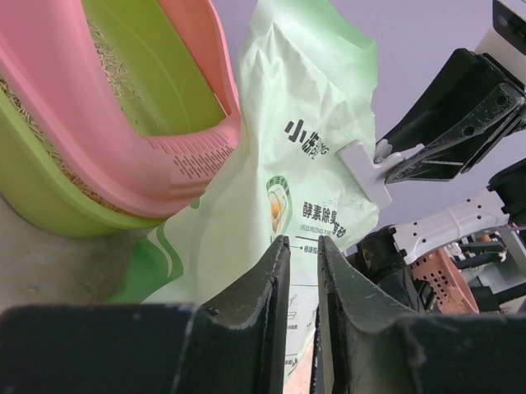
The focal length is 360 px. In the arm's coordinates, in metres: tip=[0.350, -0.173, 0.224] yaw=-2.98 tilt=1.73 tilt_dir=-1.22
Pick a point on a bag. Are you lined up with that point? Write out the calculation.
Bag: at (283, 189)
Going straight down, the gripper lands: below the picture
Offset right in the picture ≈ 0.010 m
Offset up in the picture ≈ 0.071 m
Picture right, in the arm's axes = (cos(yaw), sin(yaw)) = (cos(-2.98), sin(-2.98)) = (-0.987, -0.161)
Picture up, in the arm's axes = (-sin(yaw), cos(yaw)) = (0.161, -0.987)
Move = offset right × picture right + offset up × picture up = 0.010 × (-0.987, -0.161) + 0.071 × (0.161, -0.987) = (0.002, -0.072) m
Target = tip + move = (0.350, -0.173) + (0.002, -0.072) = (0.352, -0.245) m
Distance to move = √(0.002² + (-0.072)²) = 0.072 m
Lined up (within 0.02 m)? 0.072 ≥ 0.02, so no
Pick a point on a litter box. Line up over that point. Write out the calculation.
Litter box: at (17, 158)
Going straight down, the gripper lands: below the picture
Offset right in the picture ≈ -0.109 m
Offset up in the picture ≈ 0.084 m
Picture right, in the arm's axes = (cos(yaw), sin(yaw)) = (cos(-2.98), sin(-2.98)) = (-0.987, -0.161)
Picture up, in the arm's axes = (-sin(yaw), cos(yaw)) = (0.161, -0.987)
Move = offset right × picture right + offset up × picture up = -0.109 × (-0.987, -0.161) + 0.084 × (0.161, -0.987) = (0.121, -0.065) m
Target = tip + move = (0.350, -0.173) + (0.121, -0.065) = (0.471, -0.238) m
Distance to move = √(0.121² + (-0.065)²) = 0.137 m
Lined up before the move (within 0.02 m)? 0.137 ≥ 0.02, so no
